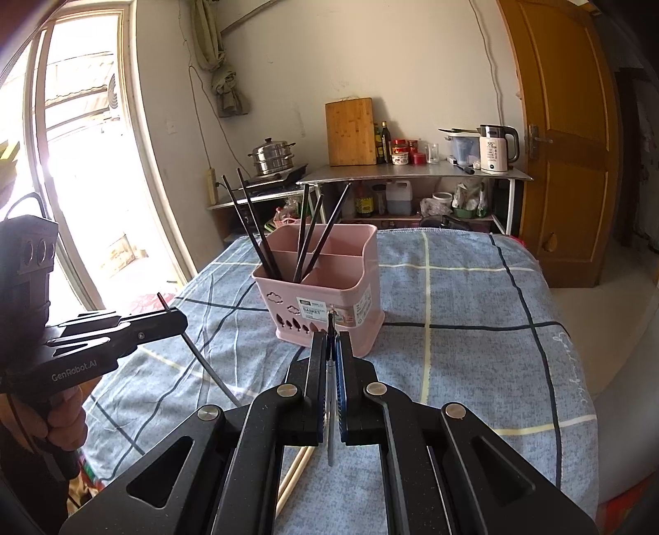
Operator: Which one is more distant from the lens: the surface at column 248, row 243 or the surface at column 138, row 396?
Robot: The surface at column 248, row 243.
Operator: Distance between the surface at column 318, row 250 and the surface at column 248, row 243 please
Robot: 45.5 centimetres.
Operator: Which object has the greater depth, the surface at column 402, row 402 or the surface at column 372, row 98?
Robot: The surface at column 372, row 98.
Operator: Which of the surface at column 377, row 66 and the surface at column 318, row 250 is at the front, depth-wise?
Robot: The surface at column 318, row 250.
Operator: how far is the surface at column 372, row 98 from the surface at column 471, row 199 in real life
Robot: 85.2 centimetres.
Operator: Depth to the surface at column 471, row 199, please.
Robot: 127.7 centimetres.
